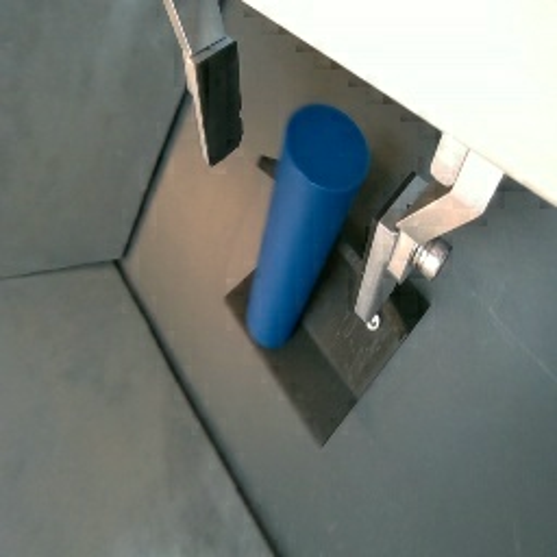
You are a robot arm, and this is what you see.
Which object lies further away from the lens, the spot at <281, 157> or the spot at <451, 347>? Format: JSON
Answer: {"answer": "spot at <451, 347>"}
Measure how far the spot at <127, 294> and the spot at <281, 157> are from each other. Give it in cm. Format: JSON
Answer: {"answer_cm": 31.9}
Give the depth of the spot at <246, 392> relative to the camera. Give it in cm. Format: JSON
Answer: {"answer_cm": 33.2}
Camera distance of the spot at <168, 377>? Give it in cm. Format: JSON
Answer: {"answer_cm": 37.7}
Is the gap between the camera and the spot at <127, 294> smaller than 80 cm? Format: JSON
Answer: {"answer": true}
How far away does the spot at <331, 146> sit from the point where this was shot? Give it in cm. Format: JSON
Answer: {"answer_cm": 15.3}
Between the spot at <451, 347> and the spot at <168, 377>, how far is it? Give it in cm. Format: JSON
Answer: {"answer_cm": 28.3}
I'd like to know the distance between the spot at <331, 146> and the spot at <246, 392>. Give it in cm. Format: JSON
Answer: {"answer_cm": 22.6}
